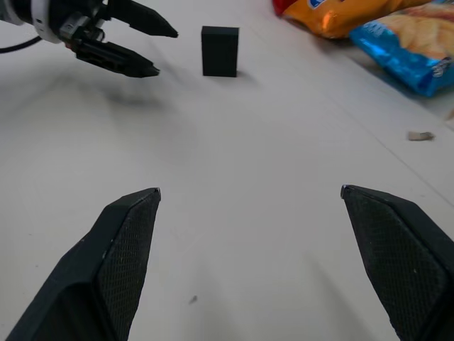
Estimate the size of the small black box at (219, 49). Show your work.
True size ≈ 5.5 cm
Opposite edges: (218, 75), (220, 27)
Size in the image = √((220 - 218)² + (75 - 27)²) = 48 px
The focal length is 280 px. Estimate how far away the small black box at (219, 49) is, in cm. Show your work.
Distance = focal length × true size / size in the image = 280 × 5.5 / 48 = 32.1 cm
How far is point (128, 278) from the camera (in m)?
0.071
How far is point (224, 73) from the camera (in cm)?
35.1
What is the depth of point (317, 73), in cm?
37.6
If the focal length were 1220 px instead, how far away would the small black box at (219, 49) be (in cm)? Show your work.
Distance = focal length × true size / size in the image = 1220 × 5.5 / 48 = 139.8 cm
